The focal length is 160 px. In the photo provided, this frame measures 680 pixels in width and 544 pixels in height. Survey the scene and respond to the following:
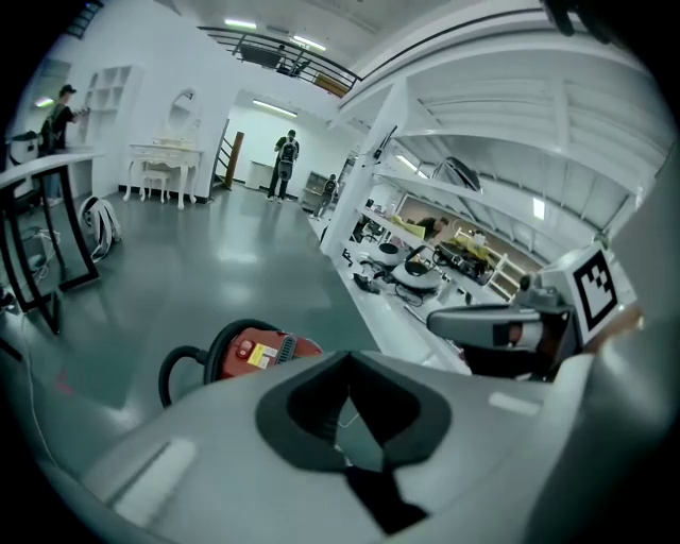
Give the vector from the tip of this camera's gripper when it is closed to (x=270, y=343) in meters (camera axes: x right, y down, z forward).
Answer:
(-0.207, 0.141, 0.281)

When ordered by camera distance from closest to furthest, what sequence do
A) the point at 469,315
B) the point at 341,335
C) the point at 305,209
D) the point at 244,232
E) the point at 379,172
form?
the point at 469,315, the point at 341,335, the point at 379,172, the point at 244,232, the point at 305,209

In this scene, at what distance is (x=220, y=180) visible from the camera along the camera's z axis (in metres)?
2.73

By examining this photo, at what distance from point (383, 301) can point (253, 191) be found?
4119mm

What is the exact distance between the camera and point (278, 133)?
344.4cm

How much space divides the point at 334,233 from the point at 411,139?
4.276ft

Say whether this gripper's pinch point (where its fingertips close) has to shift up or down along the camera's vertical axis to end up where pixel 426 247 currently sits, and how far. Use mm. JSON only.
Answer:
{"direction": "up", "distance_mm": 213}

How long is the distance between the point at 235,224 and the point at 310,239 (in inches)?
42.09

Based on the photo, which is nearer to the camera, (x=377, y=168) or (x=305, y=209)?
(x=377, y=168)

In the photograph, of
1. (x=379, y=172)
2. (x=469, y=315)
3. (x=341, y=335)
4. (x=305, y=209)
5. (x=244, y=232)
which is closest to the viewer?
(x=469, y=315)

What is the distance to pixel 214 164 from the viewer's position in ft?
5.54

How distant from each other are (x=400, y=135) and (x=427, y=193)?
66.3 centimetres

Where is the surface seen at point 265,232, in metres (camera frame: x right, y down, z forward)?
(-1.032, -0.525, 1.941)

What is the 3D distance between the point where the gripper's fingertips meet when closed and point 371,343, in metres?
1.12

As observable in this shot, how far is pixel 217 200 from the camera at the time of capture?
218.3 cm

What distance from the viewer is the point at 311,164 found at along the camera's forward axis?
14.145 ft

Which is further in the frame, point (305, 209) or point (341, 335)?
point (305, 209)

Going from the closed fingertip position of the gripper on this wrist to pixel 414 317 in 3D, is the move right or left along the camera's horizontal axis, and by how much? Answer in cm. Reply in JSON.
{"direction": "right", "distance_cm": 43.9}

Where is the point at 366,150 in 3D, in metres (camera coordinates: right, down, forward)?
(0.241, -1.343, 1.509)

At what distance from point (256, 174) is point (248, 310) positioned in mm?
4287

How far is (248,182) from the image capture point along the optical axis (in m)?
3.62

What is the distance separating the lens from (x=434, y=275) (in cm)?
112.5

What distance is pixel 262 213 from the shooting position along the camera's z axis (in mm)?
2505

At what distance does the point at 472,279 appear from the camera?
72.0 centimetres

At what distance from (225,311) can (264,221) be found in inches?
70.51

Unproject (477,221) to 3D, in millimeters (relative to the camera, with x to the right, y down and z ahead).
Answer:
(1159, -441, 1124)

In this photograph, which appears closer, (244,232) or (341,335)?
(341,335)
